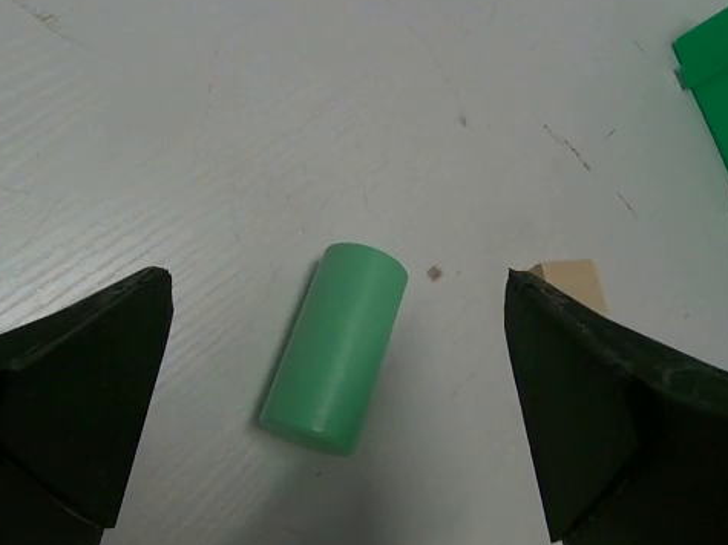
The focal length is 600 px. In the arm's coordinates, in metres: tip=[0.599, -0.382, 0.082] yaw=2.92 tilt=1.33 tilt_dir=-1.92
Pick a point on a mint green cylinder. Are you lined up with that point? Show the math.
Mint green cylinder: pixel (336, 346)
Going straight down, the gripper lands at: (263, 327)
Error right in the image ≈ 0.017 m
Error up in the image ≈ -0.007 m
Image right, in the arm's axes = (cos(yaw), sin(yaw)) = (cos(2.92), sin(2.92)) = (-0.976, 0.220)
Image up, in the arm's axes = (-sin(yaw), cos(yaw)) = (-0.220, -0.976)
Move = error right × image right + error up × image up = 0.017 × (-0.976, 0.220) + (-0.007) × (-0.220, -0.976) = (-0.015, 0.011) m
New position = tip + move = (0.599, -0.382) + (-0.015, 0.011) = (0.584, -0.371) m
Length of the move = √((-0.015)² + 0.011²) = 0.019 m
Lined up (within 0.02 m)? 0.019 < 0.02, so yes
